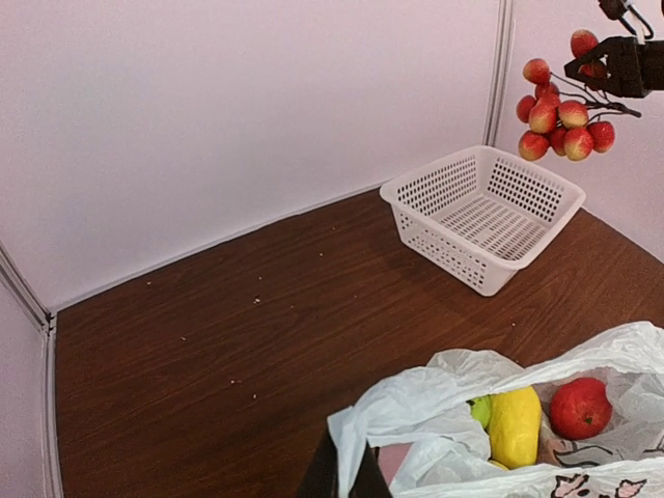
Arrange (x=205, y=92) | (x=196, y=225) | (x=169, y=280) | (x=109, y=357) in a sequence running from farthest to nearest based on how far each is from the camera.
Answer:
(x=196, y=225) > (x=169, y=280) > (x=205, y=92) > (x=109, y=357)

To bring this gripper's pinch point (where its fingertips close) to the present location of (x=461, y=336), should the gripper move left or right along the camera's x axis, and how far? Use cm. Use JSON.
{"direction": "right", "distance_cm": 16.4}

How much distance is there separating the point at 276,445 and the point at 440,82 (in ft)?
2.596

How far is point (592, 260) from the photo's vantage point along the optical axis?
1.827 ft

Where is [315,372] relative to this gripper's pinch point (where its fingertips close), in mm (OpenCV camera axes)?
(-32, 88, 327)

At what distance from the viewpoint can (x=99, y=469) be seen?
302 mm

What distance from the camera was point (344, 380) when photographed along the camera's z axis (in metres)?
0.412

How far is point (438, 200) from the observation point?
64.8 cm

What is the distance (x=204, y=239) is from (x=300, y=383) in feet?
1.191

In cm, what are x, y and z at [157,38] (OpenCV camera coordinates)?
(-27.3, -32.9, 40.0)

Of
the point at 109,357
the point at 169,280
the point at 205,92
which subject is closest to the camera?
the point at 109,357

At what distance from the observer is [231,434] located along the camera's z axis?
0.356m

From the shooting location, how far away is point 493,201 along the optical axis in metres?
0.701

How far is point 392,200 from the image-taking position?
52.1 centimetres

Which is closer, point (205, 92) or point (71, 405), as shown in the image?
point (71, 405)

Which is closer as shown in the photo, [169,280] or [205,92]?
[205,92]

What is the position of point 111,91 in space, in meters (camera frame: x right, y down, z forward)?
(-0.344, -0.252, 0.405)

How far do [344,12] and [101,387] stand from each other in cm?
72.8

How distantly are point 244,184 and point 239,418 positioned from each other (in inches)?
16.35

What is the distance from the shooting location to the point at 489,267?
441 millimetres

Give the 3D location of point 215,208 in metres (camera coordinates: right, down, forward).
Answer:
(-0.232, -0.096, 0.615)

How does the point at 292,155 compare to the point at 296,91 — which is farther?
the point at 292,155

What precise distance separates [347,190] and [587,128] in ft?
1.724

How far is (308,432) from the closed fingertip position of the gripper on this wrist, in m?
0.303

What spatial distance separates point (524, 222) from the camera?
64.1cm

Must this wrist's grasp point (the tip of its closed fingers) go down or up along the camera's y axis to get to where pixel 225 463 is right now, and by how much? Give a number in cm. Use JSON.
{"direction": "down", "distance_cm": 17.2}

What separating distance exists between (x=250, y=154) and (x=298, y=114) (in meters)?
0.114
